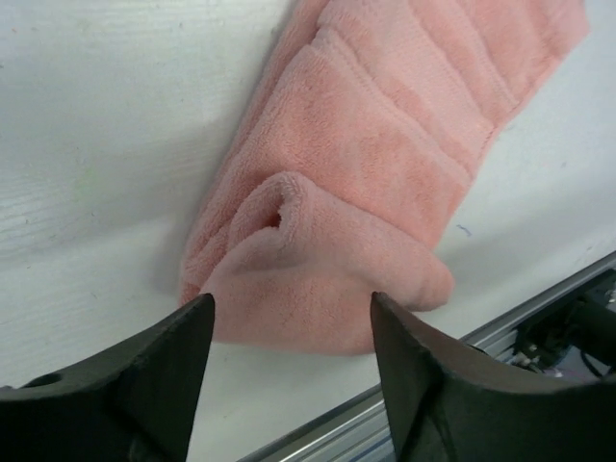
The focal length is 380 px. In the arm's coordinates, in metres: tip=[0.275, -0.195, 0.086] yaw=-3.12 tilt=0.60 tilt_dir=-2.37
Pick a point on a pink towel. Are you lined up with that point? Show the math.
Pink towel: at (383, 101)
Where the gripper would land if lowered vertically: (263, 258)
Error right in the picture ≈ 0.089 m
Error up in the picture ≈ 0.062 m
Picture right, in the arm's axes = (cos(yaw), sin(yaw)) = (cos(-3.12), sin(-3.12)) = (-1.000, -0.022)
Picture up, in the arm's axes = (-sin(yaw), cos(yaw)) = (0.022, -1.000)
Move = error right * picture right + error up * picture up = 0.089 * (-1.000, -0.022) + 0.062 * (0.022, -1.000) = (-0.088, -0.064) m
Goal = tip + move = (0.275, -0.195) + (-0.088, -0.064) = (0.187, -0.259) m
Distance to move = sqrt((-0.088)^2 + (-0.064)^2) = 0.109 m
Lined up (within 0.02 m)? 0.109 >= 0.02, so no
